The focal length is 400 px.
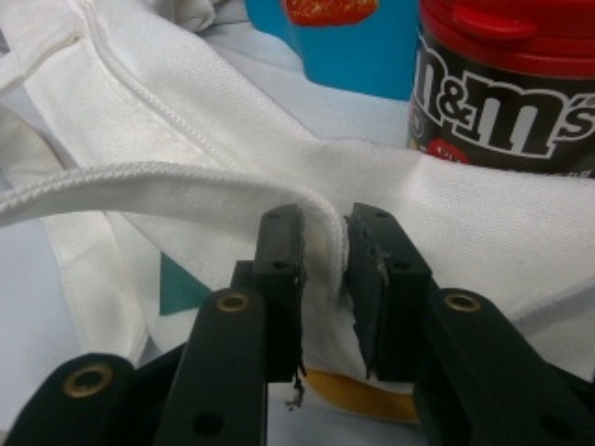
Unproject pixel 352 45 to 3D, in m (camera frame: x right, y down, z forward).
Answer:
(0.022, -0.073, 0.166)

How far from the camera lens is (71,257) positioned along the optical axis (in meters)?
0.147

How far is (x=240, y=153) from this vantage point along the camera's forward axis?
0.099m

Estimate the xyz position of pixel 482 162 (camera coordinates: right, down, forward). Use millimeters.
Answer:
(48, -16, 107)

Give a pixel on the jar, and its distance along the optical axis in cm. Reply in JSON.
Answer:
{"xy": [530, 84], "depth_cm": 8.5}

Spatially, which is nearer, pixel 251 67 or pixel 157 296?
pixel 157 296

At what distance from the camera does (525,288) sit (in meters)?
0.090

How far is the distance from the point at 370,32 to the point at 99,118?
0.107 metres

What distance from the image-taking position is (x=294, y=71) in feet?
0.656

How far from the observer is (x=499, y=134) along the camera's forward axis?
0.319ft

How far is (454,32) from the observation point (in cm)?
8.8

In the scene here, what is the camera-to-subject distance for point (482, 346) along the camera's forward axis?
5.9cm

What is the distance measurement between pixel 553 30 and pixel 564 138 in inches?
1.04

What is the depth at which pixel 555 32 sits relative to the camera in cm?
7.6

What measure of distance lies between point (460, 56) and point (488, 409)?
74mm

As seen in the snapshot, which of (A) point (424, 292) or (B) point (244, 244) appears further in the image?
(B) point (244, 244)

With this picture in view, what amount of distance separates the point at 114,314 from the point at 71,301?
0.027 meters
